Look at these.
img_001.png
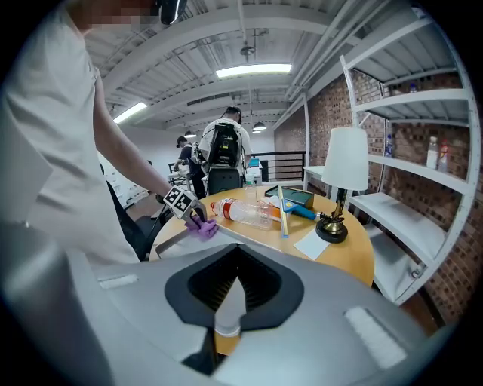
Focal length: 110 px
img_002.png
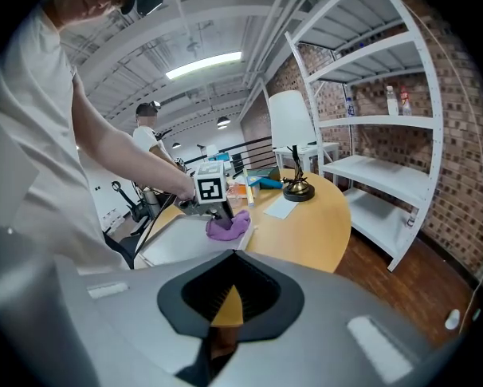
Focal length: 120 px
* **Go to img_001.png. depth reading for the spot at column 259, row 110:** 3.31 m
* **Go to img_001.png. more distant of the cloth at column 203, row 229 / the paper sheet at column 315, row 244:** the cloth
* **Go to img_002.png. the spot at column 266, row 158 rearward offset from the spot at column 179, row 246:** 3.02 m
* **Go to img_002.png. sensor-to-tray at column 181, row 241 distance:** 0.37 m
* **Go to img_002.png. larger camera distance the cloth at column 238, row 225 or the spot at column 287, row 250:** the cloth at column 238, row 225
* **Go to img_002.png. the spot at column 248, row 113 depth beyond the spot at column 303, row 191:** 3.57 m
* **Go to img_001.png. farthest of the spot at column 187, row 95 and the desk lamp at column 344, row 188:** the spot at column 187, row 95
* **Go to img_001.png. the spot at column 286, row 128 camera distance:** 3.78 m
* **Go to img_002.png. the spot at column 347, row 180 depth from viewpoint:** 1.29 m
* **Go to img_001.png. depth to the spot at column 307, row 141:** 2.53 m
